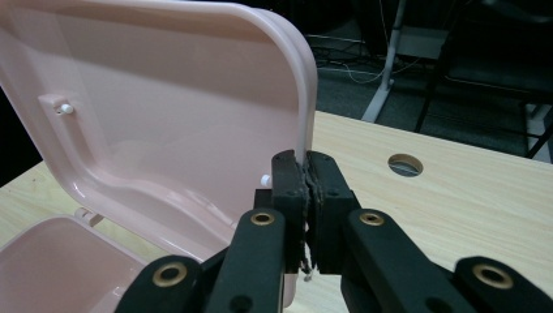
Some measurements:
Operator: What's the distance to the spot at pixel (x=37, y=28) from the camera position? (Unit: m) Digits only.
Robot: 0.194
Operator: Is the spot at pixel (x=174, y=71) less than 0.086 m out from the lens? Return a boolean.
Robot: False
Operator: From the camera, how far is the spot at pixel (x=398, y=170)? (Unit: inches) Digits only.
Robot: 16.6
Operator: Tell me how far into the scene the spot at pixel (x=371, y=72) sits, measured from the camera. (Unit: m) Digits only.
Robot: 1.881
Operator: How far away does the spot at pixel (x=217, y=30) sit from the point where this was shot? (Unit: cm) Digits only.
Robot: 13.0
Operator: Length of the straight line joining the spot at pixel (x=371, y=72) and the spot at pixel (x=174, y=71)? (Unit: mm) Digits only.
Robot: 1918
